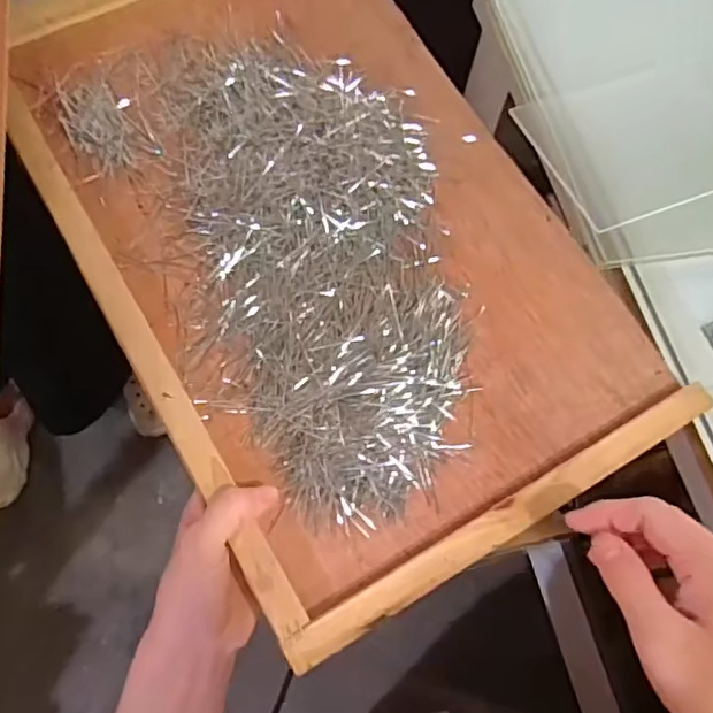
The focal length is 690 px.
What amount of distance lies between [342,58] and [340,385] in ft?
0.857

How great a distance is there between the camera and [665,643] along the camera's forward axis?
30.8 centimetres

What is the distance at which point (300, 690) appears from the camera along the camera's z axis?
3.687 ft

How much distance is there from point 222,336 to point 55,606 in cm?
89.8

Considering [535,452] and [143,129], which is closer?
[535,452]

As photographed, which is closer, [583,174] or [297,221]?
[297,221]

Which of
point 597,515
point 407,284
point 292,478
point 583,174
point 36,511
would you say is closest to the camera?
point 597,515

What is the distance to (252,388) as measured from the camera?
0.420 m

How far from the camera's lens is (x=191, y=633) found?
1.181 feet

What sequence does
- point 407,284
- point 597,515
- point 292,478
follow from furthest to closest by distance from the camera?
1. point 407,284
2. point 292,478
3. point 597,515

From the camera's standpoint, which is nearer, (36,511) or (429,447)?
(429,447)

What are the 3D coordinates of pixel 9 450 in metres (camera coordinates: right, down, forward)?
(-0.628, 0.171, 1.221)

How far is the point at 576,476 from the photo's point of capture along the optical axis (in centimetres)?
41.5

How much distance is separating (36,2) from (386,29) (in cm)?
25.6

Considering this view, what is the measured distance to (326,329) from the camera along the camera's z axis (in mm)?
436

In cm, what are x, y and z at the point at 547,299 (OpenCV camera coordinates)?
(12.7, -3.7, 47.0)

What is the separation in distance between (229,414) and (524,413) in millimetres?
184

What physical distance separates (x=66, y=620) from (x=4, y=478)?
289mm

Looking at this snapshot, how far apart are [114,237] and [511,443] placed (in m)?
0.287

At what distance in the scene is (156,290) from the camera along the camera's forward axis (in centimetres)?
43.8

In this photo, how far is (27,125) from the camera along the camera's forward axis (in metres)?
0.459

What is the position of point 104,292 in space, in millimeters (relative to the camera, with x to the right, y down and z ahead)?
(-153, -38, 414)

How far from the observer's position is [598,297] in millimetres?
476
